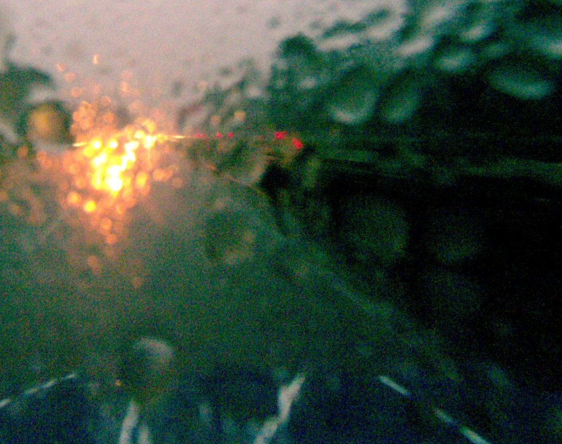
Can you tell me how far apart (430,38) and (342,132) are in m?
28.5

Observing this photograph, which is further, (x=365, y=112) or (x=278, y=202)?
(x=365, y=112)

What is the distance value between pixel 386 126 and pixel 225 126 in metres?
21.8

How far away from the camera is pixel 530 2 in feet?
154

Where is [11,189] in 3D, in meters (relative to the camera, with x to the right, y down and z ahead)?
(-8.68, -0.89, 13.80)

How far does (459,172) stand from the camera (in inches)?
264

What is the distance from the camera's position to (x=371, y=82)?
69.8 m

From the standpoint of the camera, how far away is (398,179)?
924 cm

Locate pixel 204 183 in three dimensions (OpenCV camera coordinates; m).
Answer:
(-2.48, -1.24, 15.33)

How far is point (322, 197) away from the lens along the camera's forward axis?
32.7ft

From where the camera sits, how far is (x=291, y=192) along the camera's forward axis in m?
10.4

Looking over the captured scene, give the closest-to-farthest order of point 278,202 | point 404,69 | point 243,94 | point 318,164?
point 243,94 < point 278,202 < point 318,164 < point 404,69

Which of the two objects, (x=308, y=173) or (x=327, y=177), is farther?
(x=308, y=173)

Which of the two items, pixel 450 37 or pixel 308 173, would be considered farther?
pixel 450 37

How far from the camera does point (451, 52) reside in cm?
4562

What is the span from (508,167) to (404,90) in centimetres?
6441

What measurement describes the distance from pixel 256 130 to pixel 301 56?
166 feet

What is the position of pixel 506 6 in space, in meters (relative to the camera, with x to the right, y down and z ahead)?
(18.37, -18.47, 44.22)

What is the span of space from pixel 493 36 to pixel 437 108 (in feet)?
25.6

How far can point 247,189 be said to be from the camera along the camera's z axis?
13491 mm

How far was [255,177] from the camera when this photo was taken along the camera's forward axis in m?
13.6

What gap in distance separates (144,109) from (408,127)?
5761cm

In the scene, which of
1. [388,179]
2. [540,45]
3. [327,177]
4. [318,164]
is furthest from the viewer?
[540,45]
